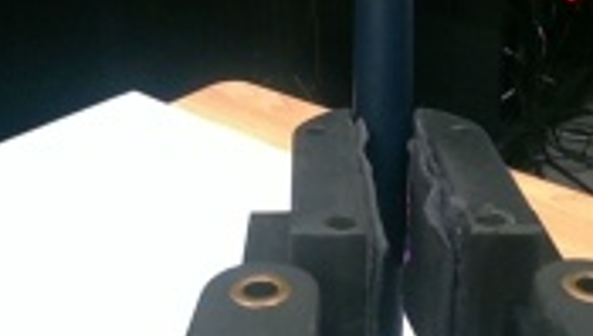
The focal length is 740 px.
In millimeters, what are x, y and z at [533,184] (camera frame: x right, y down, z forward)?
(153, 11, 472)

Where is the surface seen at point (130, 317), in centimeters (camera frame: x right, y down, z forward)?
(-7.9, 7.1, 35.8)

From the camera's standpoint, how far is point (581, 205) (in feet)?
1.47

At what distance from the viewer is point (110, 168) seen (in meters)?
0.49

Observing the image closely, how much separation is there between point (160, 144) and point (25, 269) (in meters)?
0.14

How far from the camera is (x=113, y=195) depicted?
0.46 m

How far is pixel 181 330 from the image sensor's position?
0.35 metres

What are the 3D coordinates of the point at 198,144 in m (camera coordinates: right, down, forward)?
(-0.067, -0.017, 0.510)

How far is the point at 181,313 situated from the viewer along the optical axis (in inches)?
14.09

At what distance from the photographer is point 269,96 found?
2.020 feet

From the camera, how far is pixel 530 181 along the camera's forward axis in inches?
18.83

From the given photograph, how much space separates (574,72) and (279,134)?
1.57 m

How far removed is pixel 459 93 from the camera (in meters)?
1.63

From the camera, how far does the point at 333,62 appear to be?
1.53 metres
